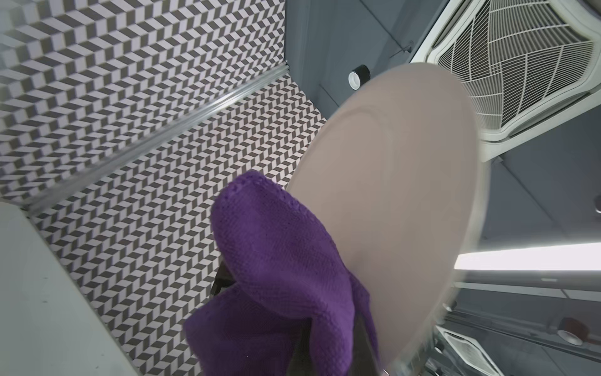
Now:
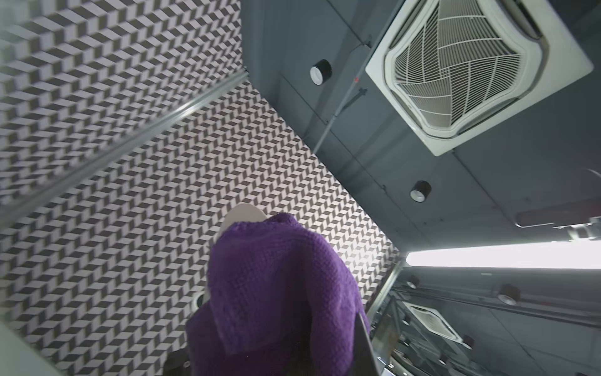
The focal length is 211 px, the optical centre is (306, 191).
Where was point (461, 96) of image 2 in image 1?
[515, 93]
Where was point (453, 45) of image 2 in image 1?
[506, 37]
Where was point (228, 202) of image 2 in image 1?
hidden
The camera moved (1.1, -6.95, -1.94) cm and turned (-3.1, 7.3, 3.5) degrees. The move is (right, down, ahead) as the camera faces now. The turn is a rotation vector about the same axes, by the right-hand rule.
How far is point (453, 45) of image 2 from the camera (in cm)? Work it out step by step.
In image 1: (506, 37)
Lens distortion: small, but non-square pixels can throw off triangulation
Depth by eye ≈ 88.1 cm
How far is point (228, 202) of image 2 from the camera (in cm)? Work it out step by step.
In image 1: hidden, so can't triangulate
Depth by eye ≈ 71.6 cm
